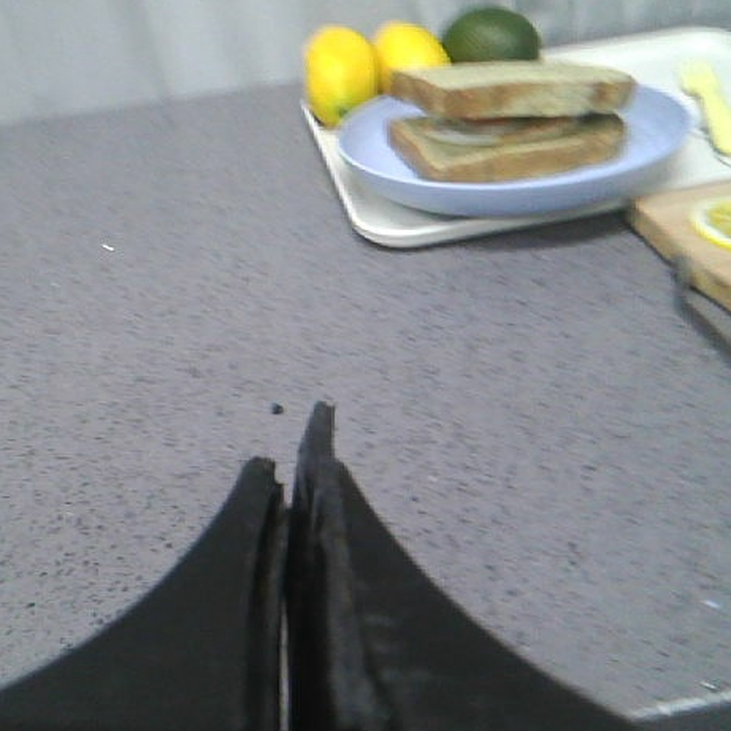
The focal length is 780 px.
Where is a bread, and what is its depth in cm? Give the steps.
Pixel: (465, 89)
Edge pixels: (390, 92), (633, 86)
Size in pixels = √((633 − 390)² + (92 − 86)²) = 243 px
Actual size ≈ 15.5 cm
Depth = focal length × actual size / size in pixels = 780 × 15.5 / 243 = 49.8 cm
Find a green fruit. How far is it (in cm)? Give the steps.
Pixel: (486, 34)
Edge pixels: (444, 35), (536, 32)
Size in pixels = √((536 − 444)² + (35 − 32)²) = 92 px
Actual size ≈ 7.2 cm
Depth = focal length × actual size / size in pixels = 780 × 7.2 / 92 = 61.0 cm
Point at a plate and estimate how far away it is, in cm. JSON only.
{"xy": [658, 121], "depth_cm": 51.6}
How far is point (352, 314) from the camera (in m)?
0.43
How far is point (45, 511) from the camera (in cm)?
33.4
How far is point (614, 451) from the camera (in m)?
0.33
